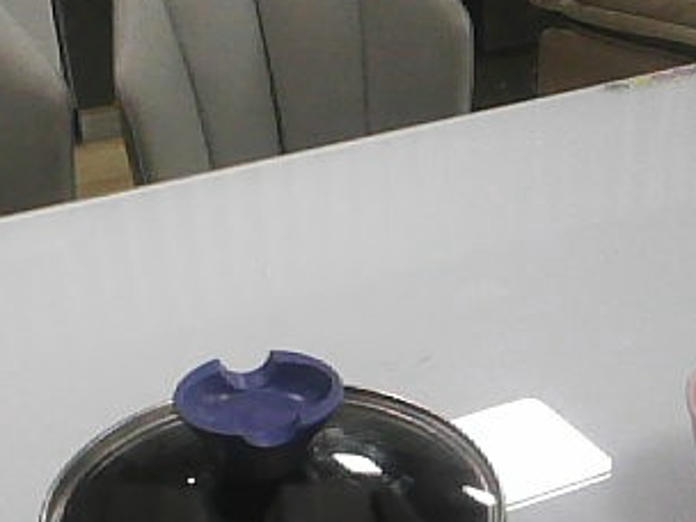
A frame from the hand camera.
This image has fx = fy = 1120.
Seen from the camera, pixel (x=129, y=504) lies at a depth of 10.8 cm.
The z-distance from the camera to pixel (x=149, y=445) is 46.4 cm.
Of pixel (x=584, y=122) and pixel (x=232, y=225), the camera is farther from pixel (x=584, y=122).
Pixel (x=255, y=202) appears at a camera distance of 92.7 cm.
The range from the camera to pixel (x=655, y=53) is 183.3 cm.
